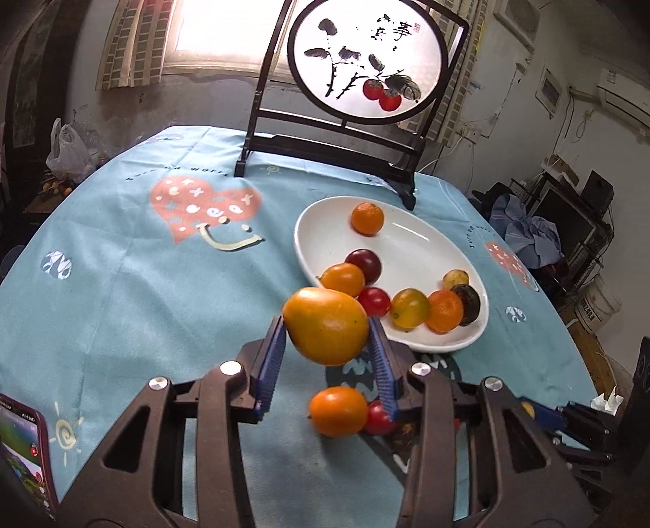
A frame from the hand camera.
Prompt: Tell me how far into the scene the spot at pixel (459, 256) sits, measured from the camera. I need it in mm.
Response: It's roughly 337 mm from the lens.

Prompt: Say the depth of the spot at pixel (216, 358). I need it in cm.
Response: The spot at pixel (216, 358) sits about 16.4 cm away.

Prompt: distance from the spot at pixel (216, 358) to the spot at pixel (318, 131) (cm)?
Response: Somewhere around 103.3 cm.

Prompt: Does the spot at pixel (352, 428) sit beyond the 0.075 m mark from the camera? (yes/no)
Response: Yes

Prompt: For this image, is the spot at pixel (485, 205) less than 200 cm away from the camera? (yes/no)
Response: Yes

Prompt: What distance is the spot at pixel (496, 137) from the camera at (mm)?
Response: The depth is 1056 mm.

